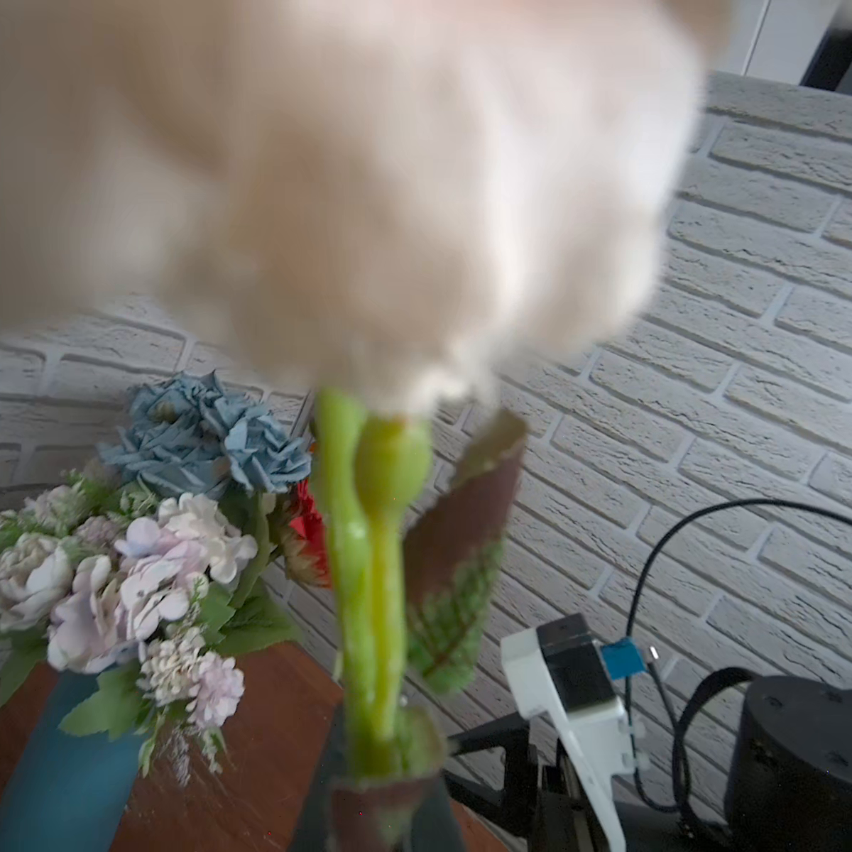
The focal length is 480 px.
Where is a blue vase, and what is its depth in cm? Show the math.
Location: (68, 791)
Edges: (21, 756), (129, 799)
Size in pixels = √((129 − 21)² + (799 − 756)²) = 116 px
Actual size ≈ 9.1 cm
Distance = focal length × actual size ÷ size in pixels = 480 × 9.1 ÷ 116 = 37.7 cm
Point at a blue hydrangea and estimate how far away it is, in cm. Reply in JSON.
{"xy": [200, 439], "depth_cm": 38.1}
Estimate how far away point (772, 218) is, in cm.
55.4
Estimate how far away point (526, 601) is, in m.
0.690
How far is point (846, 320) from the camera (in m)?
0.525
